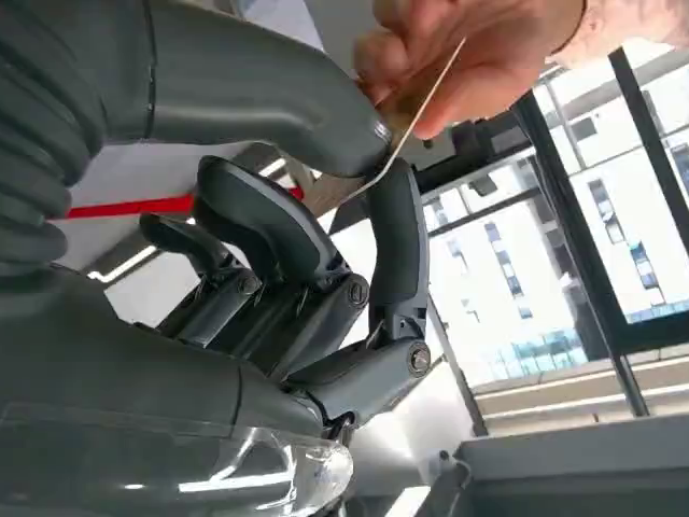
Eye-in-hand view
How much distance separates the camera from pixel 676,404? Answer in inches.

Roughly 133.8 in from the viewpoint.

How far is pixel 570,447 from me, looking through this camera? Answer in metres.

Approximately 3.129 m.

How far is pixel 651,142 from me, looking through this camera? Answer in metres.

I'd say 2.709 m.

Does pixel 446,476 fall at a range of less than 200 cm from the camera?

no

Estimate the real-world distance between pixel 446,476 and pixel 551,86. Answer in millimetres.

About 2825 mm, straight-line.

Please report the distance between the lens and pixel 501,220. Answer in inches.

Pixel 501,220 sits about 140.9 in away.

